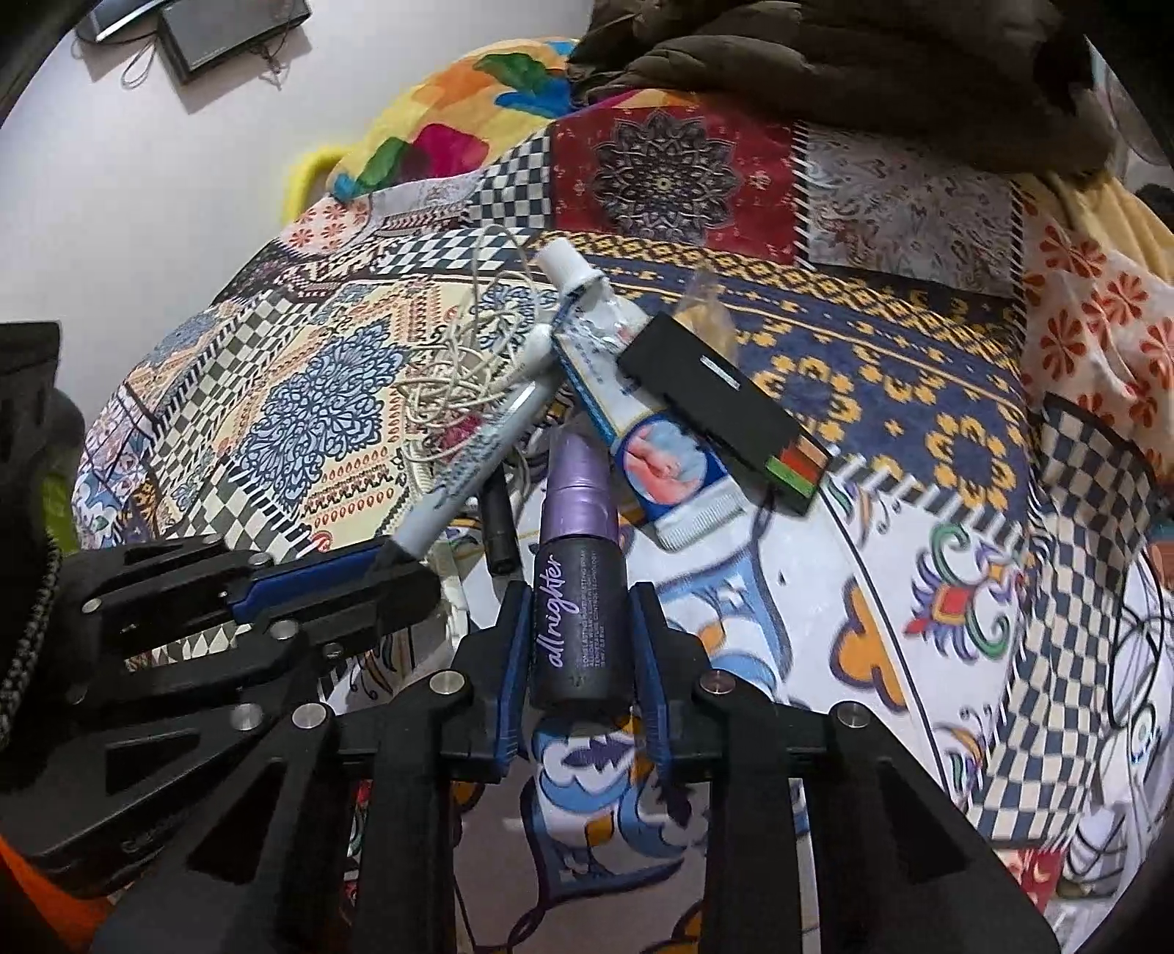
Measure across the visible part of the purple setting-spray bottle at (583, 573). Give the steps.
Actual size ≈ 2.4 cm
Endpoints: (534, 573), (626, 573)
Apparent size = 626 − 534 = 92 px
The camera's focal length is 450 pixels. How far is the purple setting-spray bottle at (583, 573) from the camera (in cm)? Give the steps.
Distance from the camera = focal length × actual size / apparent size = 450 × 2.4 / 92 = 11.7 cm
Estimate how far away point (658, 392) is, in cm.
12.9
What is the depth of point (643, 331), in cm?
13.0
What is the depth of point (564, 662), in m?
0.098
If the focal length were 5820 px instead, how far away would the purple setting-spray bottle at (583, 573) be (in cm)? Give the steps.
Distance from the camera = focal length × actual size / apparent size = 5820 × 2.4 / 92 = 151.8 cm
